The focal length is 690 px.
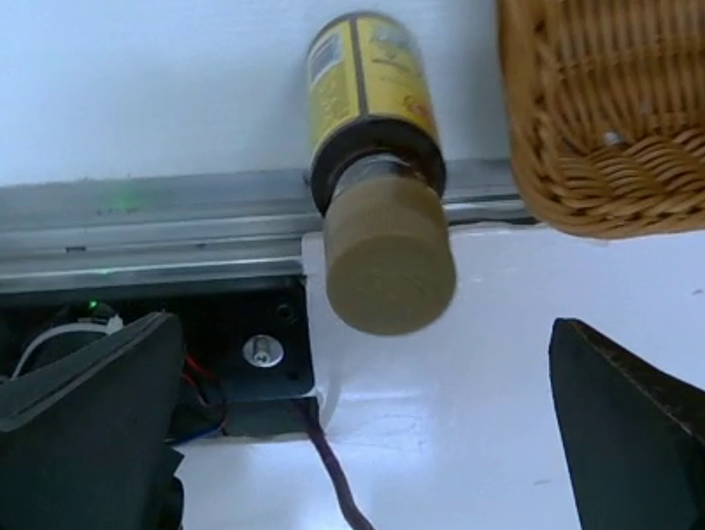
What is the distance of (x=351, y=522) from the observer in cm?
30.0

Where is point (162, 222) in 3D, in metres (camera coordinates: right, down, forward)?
(-0.084, -0.019, 0.311)

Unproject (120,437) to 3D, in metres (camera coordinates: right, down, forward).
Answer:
(-0.040, 0.030, 0.121)

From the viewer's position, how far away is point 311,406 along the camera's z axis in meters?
0.369

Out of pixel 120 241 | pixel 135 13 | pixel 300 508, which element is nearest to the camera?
pixel 135 13

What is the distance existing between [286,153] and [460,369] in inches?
5.79

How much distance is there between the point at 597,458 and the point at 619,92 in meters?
0.198

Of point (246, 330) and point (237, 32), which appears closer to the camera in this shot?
point (237, 32)

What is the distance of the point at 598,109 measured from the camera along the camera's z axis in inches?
10.92

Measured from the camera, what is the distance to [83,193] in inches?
11.83

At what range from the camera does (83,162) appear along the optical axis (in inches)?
11.47

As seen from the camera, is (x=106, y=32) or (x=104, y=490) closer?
(x=104, y=490)

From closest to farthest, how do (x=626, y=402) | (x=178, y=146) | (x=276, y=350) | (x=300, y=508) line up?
1. (x=626, y=402)
2. (x=178, y=146)
3. (x=276, y=350)
4. (x=300, y=508)

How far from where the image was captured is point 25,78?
27.1cm

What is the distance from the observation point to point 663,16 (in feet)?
0.835

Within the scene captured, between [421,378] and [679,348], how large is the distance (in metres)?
0.137

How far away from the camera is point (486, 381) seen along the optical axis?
0.363 metres

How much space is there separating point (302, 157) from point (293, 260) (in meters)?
0.053

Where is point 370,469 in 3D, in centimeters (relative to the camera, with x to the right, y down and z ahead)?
(1.1, 11.7, 39.8)

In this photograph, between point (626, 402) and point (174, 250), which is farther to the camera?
point (174, 250)

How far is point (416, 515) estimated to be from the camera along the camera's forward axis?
424 millimetres

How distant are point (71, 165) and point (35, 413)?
22.2 centimetres

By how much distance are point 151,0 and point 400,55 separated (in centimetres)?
10.1
